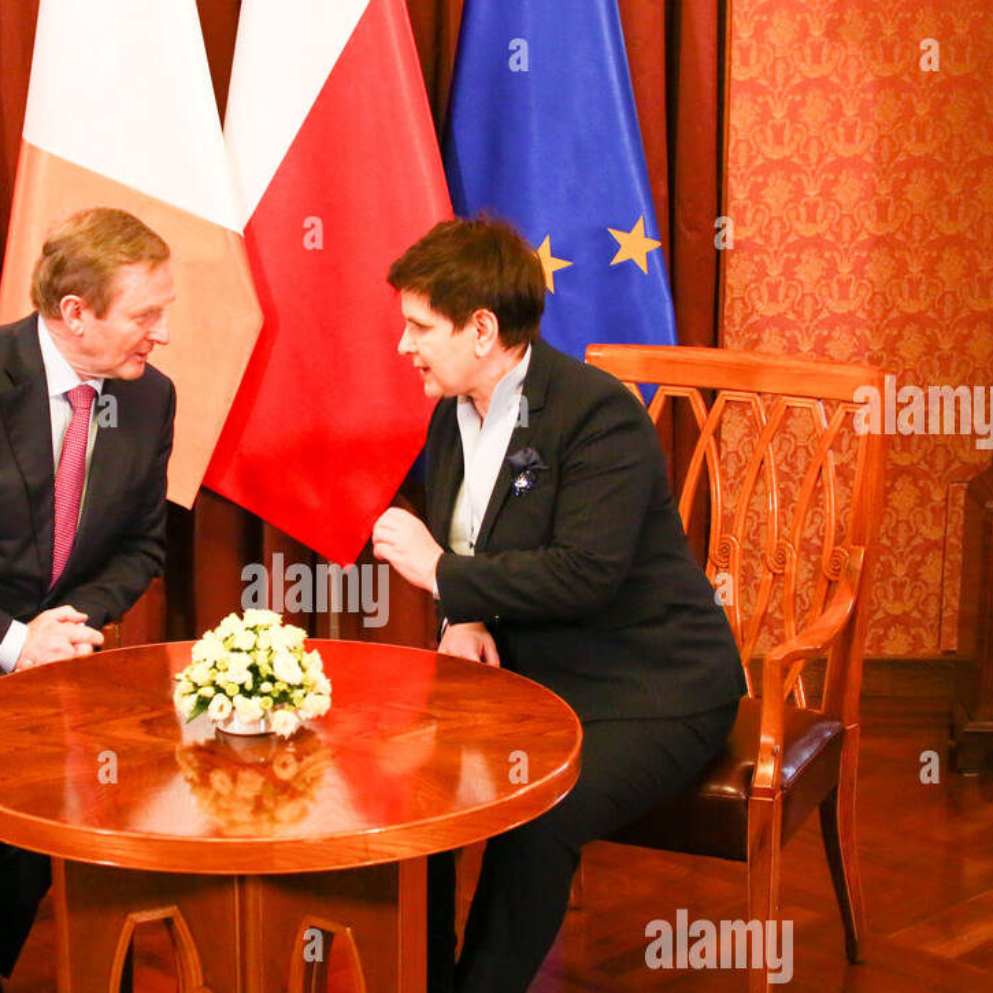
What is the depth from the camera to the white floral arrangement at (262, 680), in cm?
238.7
